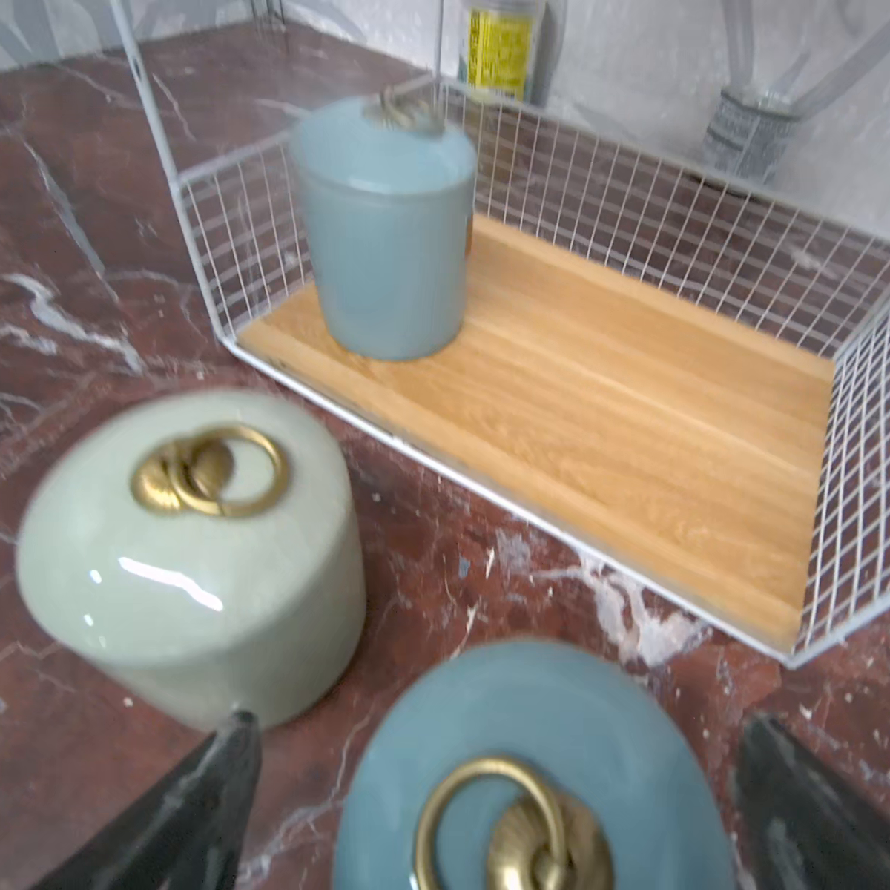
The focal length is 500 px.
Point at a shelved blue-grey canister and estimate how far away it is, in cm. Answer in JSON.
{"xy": [386, 165], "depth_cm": 20.2}
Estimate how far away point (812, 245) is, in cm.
42.6
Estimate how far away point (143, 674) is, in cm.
10.9
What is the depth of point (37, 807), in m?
0.148
